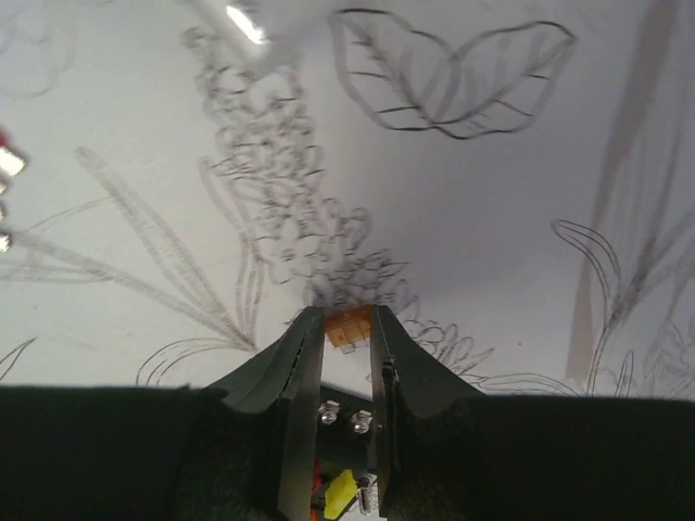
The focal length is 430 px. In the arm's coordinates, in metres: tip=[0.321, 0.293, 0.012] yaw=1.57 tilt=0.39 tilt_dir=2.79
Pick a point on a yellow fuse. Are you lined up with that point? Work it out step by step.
Yellow fuse: at (341, 493)
Spot straight below the gripper: (333, 308)
Offset right in the picture ≈ -0.001 m
Offset up in the picture ≈ -0.069 m
Picture right, in the arm's axes = (cos(yaw), sin(yaw)) = (cos(1.57), sin(1.57)) = (0.001, 1.000)
Picture up, in the arm's axes = (-sin(yaw), cos(yaw)) = (-1.000, 0.001)
Move = offset right · picture right + offset up · picture up = -0.001 · (0.001, 1.000) + (-0.069) · (-1.000, 0.001) = (0.069, -0.001) m
Target = tip + move = (0.321, 0.293) + (0.069, -0.001) = (0.390, 0.292) m
Distance to move = √(0.069² + (-0.001)²) = 0.069 m
Lined up (within 0.02 m)? 0.069 ≥ 0.02, so no
